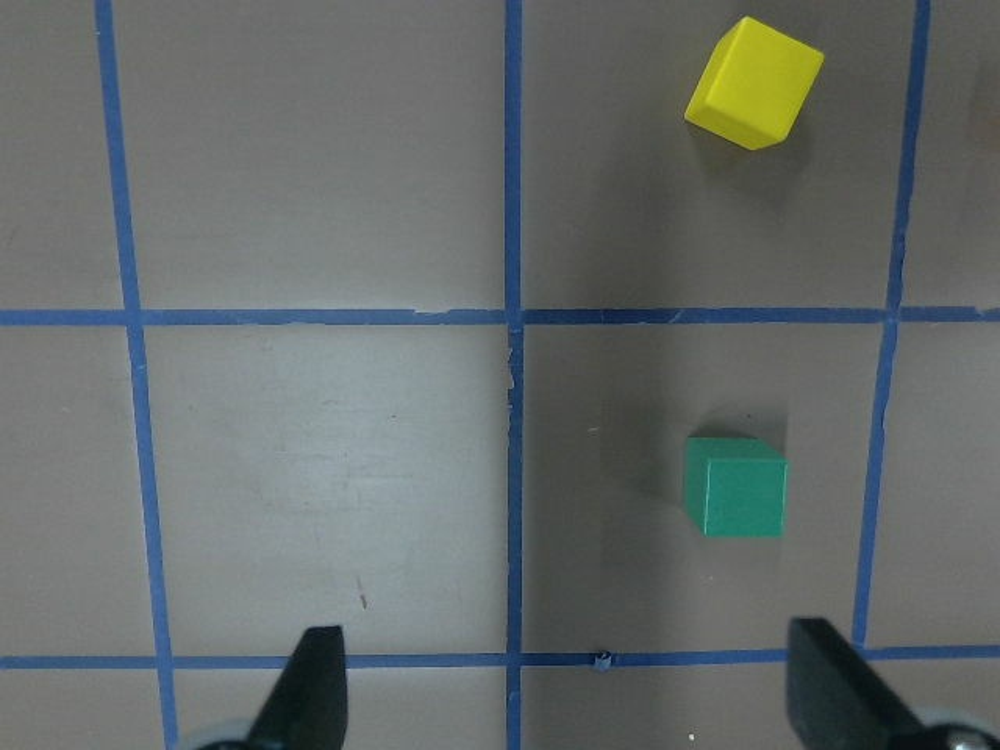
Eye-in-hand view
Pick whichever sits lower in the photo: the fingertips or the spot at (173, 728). the spot at (173, 728)
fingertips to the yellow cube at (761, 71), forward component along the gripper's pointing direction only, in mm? around 249 mm
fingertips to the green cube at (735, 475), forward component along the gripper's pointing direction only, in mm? around 267 mm
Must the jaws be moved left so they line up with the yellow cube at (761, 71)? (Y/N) N
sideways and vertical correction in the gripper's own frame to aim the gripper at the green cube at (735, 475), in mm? 122 mm to the right, 30 mm down
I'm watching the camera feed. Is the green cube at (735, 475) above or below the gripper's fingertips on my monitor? above
